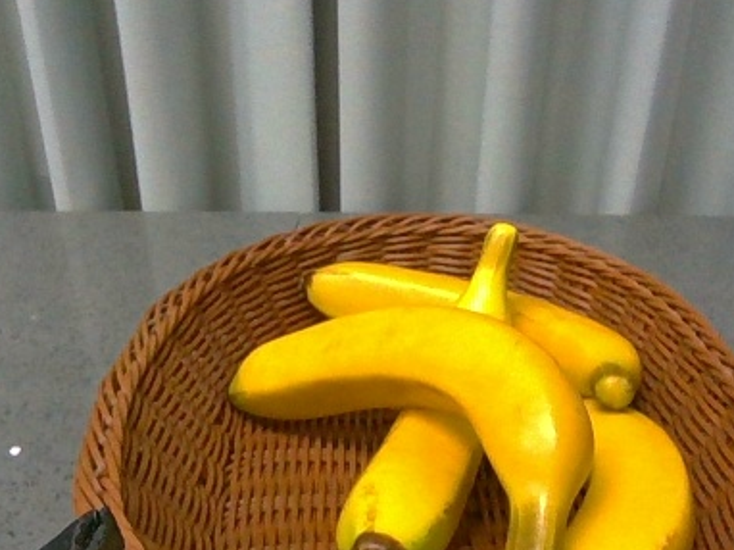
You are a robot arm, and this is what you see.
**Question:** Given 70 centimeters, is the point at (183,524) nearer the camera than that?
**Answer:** yes

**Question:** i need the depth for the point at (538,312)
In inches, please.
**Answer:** 15.0 inches

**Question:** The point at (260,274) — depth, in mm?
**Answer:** 409 millimeters

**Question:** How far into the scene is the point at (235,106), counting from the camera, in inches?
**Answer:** 26.0 inches

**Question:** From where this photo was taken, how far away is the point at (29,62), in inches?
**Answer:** 24.4 inches

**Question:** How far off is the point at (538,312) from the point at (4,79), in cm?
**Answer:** 51.2 centimeters

